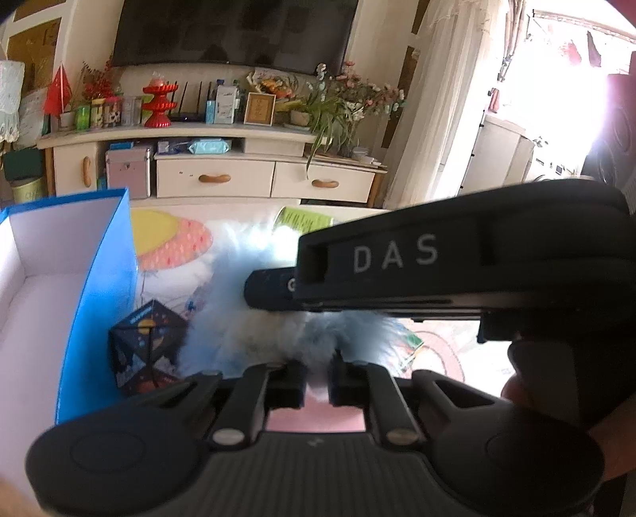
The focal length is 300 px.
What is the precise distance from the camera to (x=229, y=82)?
124.2cm

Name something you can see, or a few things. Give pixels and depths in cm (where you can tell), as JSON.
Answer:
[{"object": "fluffy blue-and-white fur toy", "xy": [247, 326]}, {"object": "dark space-print cube", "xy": [143, 346], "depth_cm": 15.7}]

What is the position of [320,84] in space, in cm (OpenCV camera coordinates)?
(1.6, -102.2, 132.6)

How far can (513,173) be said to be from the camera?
1558 millimetres

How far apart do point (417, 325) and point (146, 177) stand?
1283 mm

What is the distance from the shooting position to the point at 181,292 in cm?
28.9

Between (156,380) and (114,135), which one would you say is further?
(114,135)

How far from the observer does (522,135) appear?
4.661ft

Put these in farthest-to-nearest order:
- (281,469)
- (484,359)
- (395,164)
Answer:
(395,164) → (484,359) → (281,469)

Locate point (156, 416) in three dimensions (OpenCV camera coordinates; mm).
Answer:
(-41, 35, 61)

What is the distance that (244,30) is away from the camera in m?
1.052

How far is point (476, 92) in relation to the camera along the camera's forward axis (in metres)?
1.145

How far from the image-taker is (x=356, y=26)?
47.23 inches

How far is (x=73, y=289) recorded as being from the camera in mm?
241

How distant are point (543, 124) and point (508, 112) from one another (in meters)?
0.359

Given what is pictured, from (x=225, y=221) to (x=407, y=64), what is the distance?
1.657 meters

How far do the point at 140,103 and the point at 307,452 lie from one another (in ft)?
4.974

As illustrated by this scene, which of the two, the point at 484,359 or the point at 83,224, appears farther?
the point at 484,359
